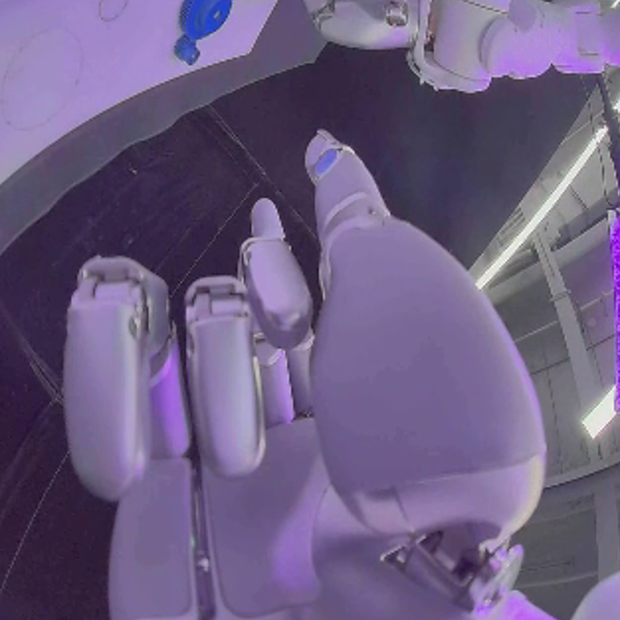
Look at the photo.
[INFO] distance to the spot at pixel 529,205 minus distance to the spot at pixel 153,254: 1.62m
[INFO] farther from lens, the spot at pixel 472,228 or the spot at pixel 490,129: the spot at pixel 472,228
[INFO] direct distance the spot at pixel 153,254–the spot at pixel 222,151: 0.33m
[INFO] distance between the spot at pixel 472,228 and the spot at pixel 212,195: 1.19m
[INFO] the spot at pixel 561,234 z-depth: 2.27m
[INFO] distance camera to the spot at pixel 222,151: 0.75m
